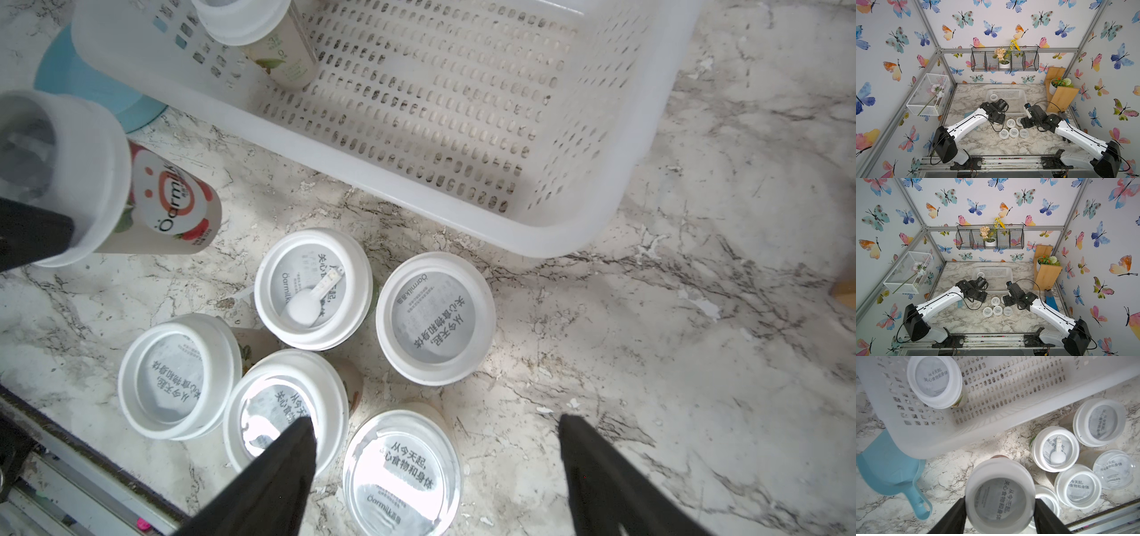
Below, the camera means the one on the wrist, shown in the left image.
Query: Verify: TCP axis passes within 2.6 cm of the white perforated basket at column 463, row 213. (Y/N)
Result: N
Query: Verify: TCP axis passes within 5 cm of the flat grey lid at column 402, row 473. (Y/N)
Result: N
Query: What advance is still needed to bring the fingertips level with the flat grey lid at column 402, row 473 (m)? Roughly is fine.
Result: 0.04 m ahead.
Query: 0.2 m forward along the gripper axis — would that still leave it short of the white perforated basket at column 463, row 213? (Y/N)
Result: N
